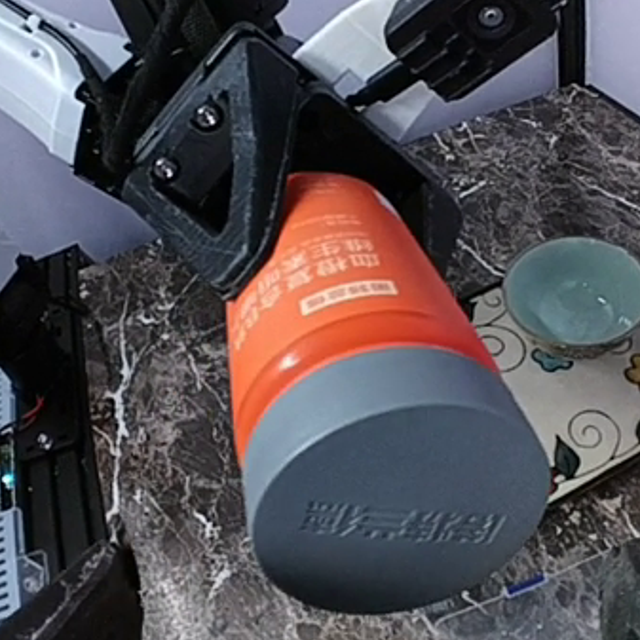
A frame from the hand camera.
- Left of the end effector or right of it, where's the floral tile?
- right
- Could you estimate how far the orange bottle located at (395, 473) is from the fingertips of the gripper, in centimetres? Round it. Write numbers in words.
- two centimetres
